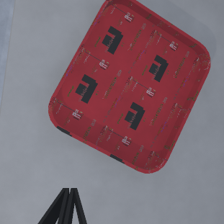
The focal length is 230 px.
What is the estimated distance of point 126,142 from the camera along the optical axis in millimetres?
376

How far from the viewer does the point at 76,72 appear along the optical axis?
0.355m

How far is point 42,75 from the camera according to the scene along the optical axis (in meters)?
0.343

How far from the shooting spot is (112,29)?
37.3 centimetres

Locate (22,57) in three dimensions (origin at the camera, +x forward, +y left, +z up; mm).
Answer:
(335, 138, 83)

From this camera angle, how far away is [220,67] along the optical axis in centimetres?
43.2

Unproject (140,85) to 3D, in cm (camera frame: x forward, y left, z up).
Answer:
(38.5, -4.7, 4.3)

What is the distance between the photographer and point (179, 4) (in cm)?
41.1

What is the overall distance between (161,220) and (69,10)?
0.378 metres

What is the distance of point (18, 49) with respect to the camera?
0.334m

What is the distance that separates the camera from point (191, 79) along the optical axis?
412 mm

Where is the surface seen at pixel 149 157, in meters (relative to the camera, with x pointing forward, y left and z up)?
(0.386, -0.061, -0.076)

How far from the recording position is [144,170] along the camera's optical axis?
1.190ft
